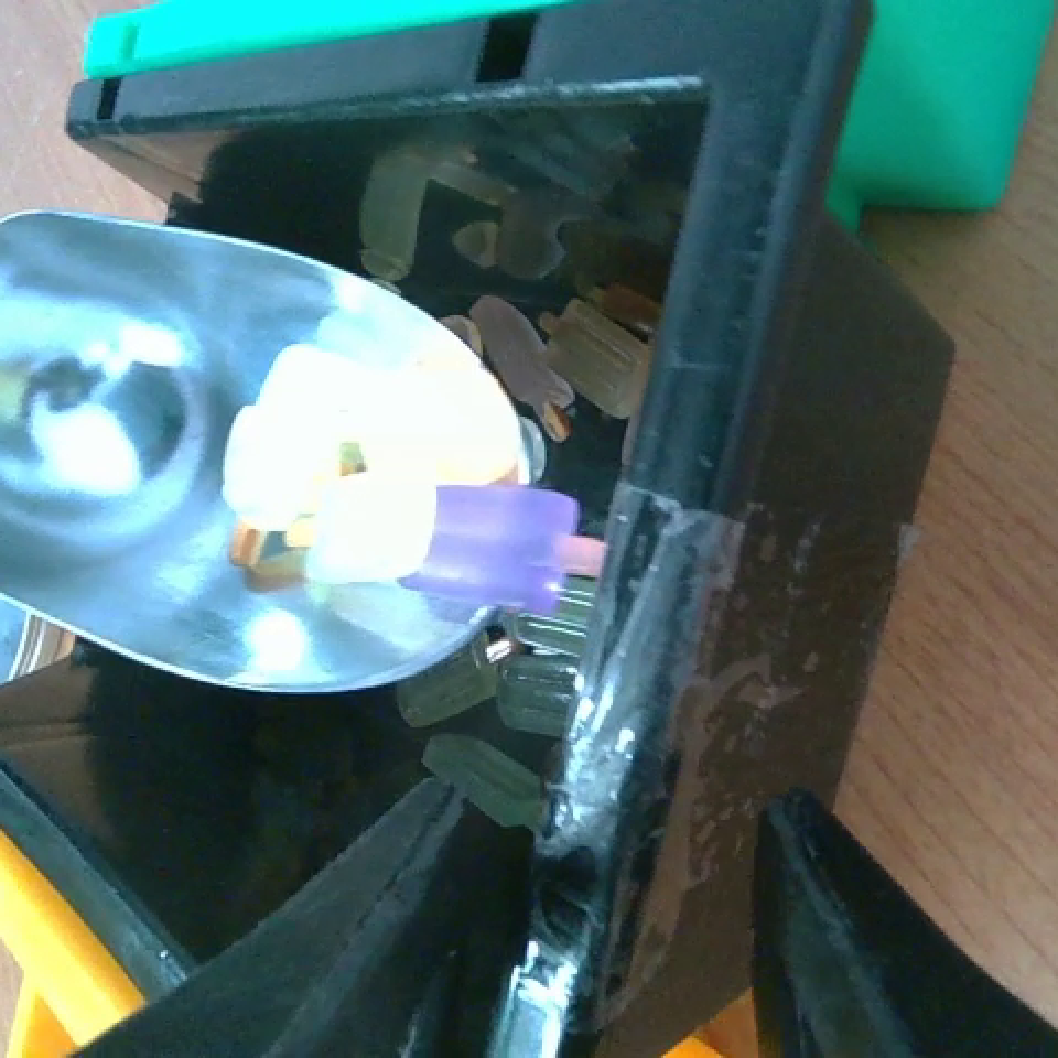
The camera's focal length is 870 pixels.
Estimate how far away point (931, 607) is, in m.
0.132
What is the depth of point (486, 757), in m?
0.173
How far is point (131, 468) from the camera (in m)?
0.141
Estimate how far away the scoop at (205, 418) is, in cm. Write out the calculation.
Physical size ≈ 6.5 cm
Edges: (168, 669), (232, 239)
Apparent size = sqrt((232 - 168)^2 + (669 - 239)^2) = 435 px
Distance = focal length * physical size / apparent size = 870 * 6.5 / 435 = 13.0 cm
